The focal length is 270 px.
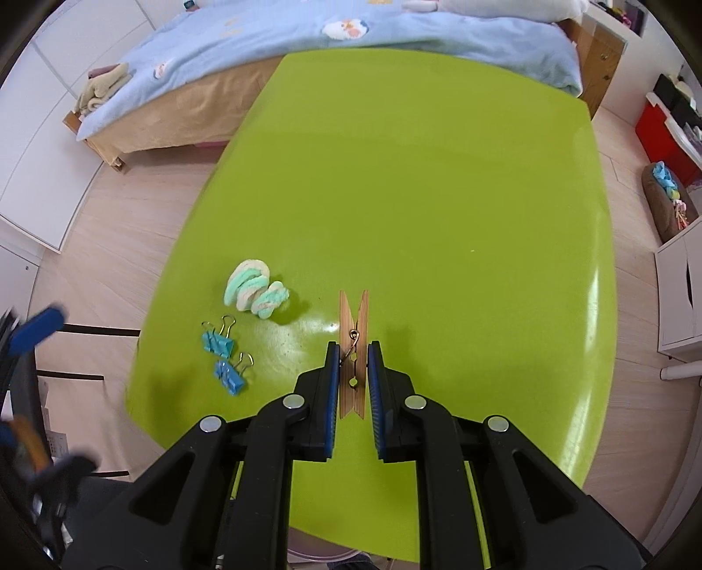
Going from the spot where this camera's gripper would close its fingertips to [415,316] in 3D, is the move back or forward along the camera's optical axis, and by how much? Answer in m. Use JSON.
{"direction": "forward", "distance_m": 0.051}

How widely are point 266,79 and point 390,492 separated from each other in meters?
0.657

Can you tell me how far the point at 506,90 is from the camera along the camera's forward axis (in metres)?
0.238

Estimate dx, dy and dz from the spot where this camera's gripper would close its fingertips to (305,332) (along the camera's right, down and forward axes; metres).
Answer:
(-0.033, -0.002, 0.059)

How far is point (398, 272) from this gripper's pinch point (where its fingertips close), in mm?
83

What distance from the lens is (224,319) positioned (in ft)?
0.659

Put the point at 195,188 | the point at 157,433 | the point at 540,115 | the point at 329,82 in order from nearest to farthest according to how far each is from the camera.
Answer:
1. the point at 157,433
2. the point at 540,115
3. the point at 329,82
4. the point at 195,188

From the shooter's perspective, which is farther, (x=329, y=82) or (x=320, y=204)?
(x=329, y=82)

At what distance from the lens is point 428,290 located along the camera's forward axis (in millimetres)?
184

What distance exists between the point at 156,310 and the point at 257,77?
0.496 m

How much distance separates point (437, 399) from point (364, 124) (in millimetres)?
257

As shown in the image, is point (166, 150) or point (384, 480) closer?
point (384, 480)

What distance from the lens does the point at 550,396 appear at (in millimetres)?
146

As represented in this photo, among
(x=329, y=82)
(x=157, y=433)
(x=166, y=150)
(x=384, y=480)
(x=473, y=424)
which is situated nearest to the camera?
(x=473, y=424)

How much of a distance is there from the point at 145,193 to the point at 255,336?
45.23 inches

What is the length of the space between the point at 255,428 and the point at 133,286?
997mm

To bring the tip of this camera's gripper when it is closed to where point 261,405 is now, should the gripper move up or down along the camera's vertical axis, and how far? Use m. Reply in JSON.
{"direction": "down", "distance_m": 0.052}

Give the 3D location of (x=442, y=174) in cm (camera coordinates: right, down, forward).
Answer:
(8.0, -9.5, 21.1)

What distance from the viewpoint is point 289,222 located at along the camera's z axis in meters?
0.218

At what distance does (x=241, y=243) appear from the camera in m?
0.219

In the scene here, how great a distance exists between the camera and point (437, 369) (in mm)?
167

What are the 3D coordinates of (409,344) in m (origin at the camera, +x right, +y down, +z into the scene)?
(0.039, 0.040, 0.175)

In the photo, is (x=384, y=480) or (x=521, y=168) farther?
(x=521, y=168)

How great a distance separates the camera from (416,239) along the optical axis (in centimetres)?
19.7

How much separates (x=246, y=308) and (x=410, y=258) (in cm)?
12.2

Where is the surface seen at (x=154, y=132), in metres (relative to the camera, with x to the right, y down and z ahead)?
(-0.676, -0.523, 0.636)

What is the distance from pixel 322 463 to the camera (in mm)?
158
